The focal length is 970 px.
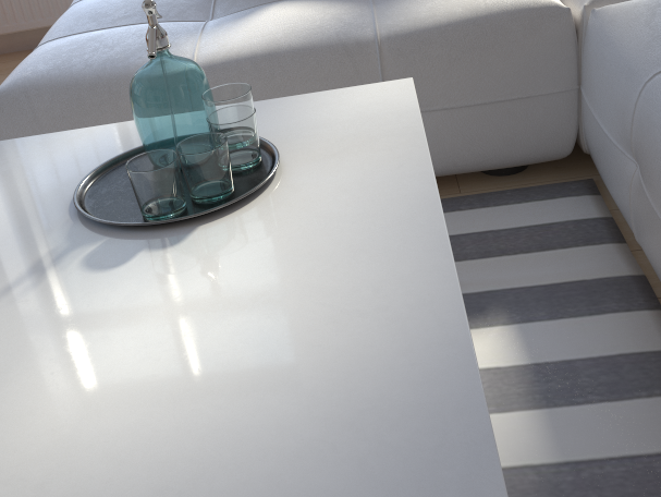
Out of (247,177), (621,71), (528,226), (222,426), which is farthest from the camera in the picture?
(528,226)

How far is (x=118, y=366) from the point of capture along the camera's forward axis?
1.08 metres

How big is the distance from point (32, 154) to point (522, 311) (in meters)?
0.95

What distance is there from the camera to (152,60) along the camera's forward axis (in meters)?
1.50

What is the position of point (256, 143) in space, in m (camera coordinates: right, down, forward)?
(-0.12, -0.16, 1.50)

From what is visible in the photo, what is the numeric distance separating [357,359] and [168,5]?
1792mm

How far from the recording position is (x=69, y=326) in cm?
117

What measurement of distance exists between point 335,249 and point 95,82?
1.14 meters

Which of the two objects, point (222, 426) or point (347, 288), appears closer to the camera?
point (222, 426)

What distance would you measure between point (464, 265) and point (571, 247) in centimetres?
22

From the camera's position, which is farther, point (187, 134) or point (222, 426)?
point (187, 134)

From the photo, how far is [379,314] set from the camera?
3.61ft

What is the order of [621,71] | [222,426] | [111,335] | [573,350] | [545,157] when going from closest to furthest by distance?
[222,426], [111,335], [573,350], [621,71], [545,157]

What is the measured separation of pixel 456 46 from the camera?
2.13m

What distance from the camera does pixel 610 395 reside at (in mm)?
1593

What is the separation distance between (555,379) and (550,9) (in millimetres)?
868

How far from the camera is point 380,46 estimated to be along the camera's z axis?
7.02 ft

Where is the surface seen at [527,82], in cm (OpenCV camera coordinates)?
(42, -36, 216)

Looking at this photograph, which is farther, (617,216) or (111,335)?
(617,216)

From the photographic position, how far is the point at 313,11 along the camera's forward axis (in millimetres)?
2291

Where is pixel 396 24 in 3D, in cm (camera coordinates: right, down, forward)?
(14, -49, 217)

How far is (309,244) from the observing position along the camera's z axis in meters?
1.27

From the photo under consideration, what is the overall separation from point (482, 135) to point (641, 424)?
88cm
